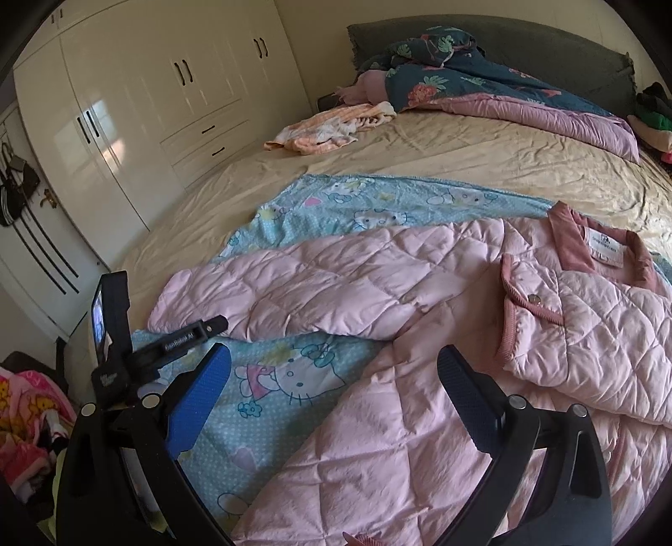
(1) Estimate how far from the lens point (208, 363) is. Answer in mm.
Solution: 94 mm.
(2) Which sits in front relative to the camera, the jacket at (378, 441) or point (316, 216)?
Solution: The jacket at (378, 441).
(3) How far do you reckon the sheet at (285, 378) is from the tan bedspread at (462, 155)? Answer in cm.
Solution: 63.2 cm.
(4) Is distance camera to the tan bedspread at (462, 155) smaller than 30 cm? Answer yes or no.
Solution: No.
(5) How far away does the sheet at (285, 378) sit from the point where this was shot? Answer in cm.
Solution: 26.0 cm.
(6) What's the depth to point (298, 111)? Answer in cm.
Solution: 219.3 cm.
